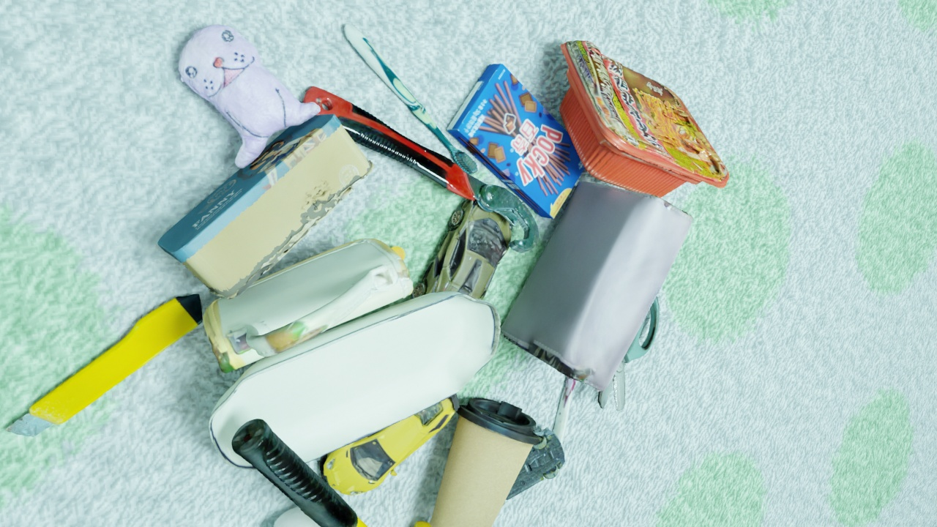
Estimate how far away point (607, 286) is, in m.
0.656
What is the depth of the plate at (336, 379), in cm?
59.7
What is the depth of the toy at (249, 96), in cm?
54.7
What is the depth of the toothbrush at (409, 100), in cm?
64.4
